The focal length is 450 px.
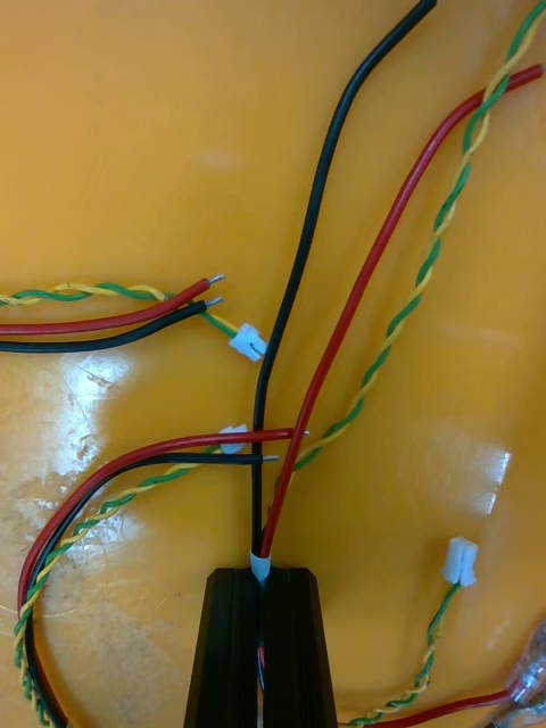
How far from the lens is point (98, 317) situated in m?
0.079

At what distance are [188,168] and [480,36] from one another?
49 millimetres

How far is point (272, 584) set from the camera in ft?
0.314

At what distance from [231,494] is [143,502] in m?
0.018

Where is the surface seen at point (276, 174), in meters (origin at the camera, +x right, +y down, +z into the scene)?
(0.002, -0.031, 0.073)

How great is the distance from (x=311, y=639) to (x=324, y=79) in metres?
0.096

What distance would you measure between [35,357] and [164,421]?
0.026 m

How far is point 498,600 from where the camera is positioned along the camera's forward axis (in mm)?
101

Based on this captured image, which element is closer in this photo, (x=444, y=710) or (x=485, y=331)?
(x=485, y=331)

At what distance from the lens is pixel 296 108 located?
70mm

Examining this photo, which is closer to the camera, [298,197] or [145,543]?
[298,197]

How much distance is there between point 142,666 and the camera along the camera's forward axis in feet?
0.348

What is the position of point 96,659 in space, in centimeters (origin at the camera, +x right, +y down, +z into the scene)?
(-4.0, 7.0, 10.5)

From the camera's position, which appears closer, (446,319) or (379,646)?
(446,319)

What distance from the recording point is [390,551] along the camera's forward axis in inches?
3.79

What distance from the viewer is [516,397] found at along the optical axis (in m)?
0.085

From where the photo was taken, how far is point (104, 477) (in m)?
0.088

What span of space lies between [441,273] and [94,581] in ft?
0.313

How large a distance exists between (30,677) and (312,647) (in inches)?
2.79

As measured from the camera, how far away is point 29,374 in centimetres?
8.3

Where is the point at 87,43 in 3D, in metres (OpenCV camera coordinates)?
(-0.026, -0.048, 0.067)
